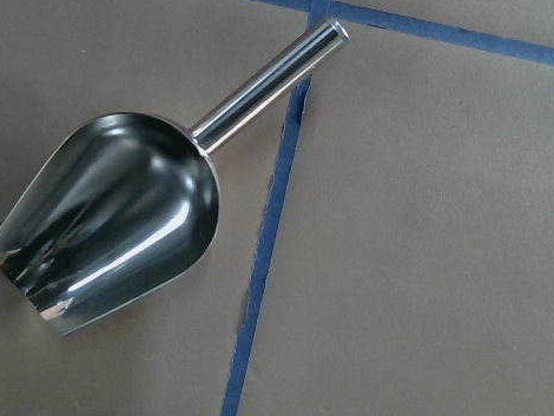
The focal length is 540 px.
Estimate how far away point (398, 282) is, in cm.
33.8
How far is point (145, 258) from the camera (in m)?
0.306
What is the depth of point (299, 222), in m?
0.335
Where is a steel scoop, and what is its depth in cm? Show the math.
Pixel: (119, 223)
Endpoints: (24, 294), (336, 20)
Size in the image = √((336 − 24)² + (294 − 20)²) = 415 px
Actual size ≈ 23.5 cm
Depth = focal length × actual size ÷ size in the image = 540 × 23.5 ÷ 415 = 30.6 cm
